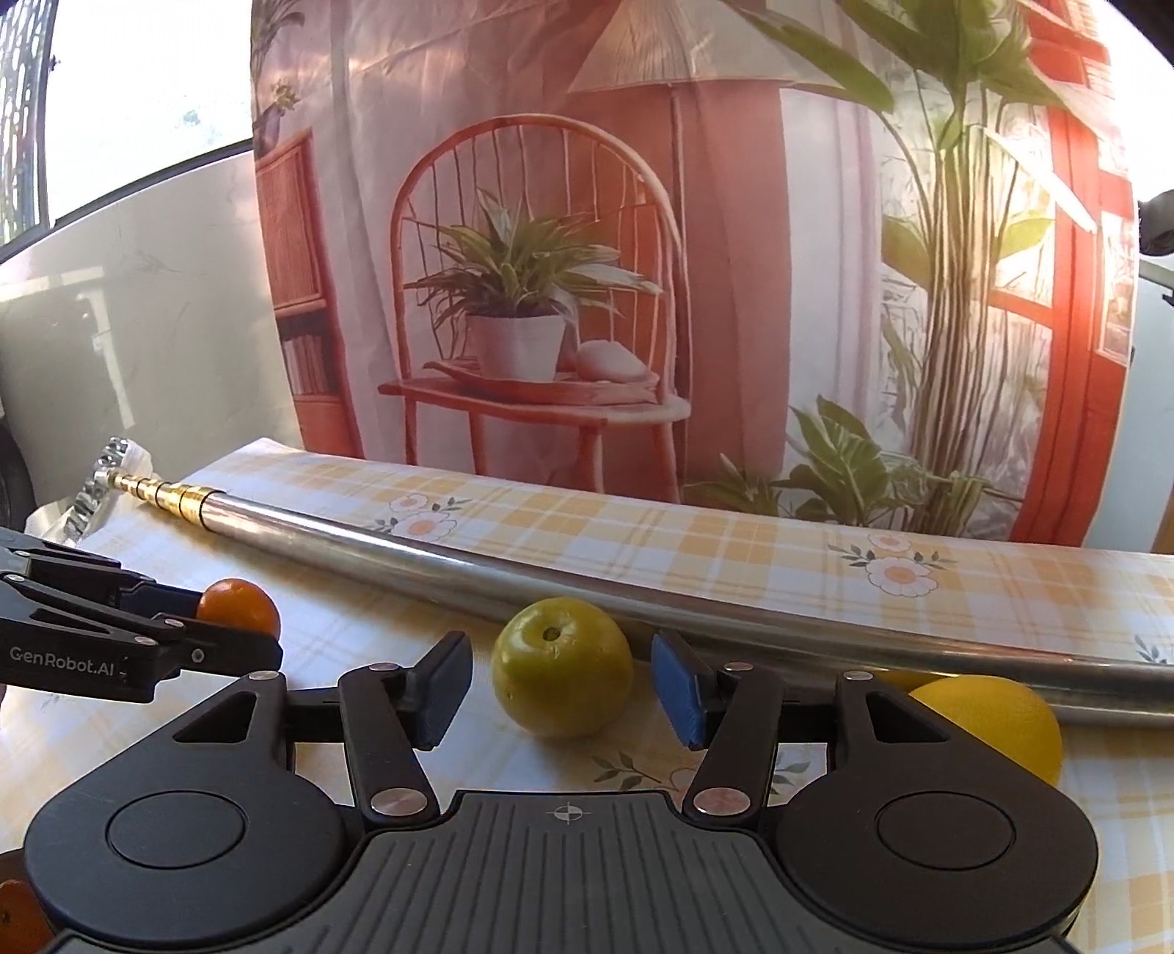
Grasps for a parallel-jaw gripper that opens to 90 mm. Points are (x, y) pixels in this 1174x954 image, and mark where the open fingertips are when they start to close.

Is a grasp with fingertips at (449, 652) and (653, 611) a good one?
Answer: No

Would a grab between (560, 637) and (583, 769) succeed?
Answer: Yes

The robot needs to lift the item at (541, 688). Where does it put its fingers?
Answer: [[445, 702], [679, 671]]

